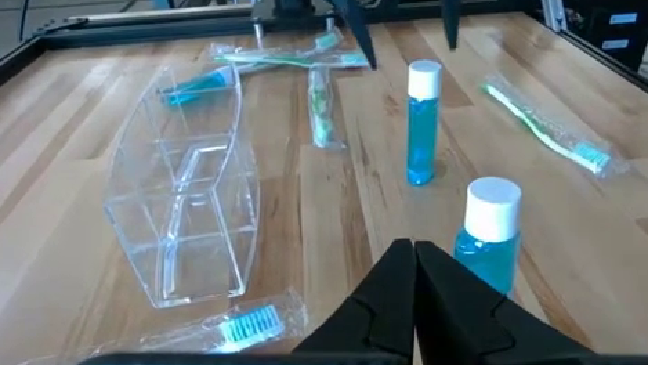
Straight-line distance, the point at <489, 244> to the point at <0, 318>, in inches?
11
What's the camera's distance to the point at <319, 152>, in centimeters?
39
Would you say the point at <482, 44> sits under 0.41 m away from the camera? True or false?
False
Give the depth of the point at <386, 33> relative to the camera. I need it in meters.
0.62
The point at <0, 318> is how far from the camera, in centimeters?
28
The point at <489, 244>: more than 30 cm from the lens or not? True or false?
False
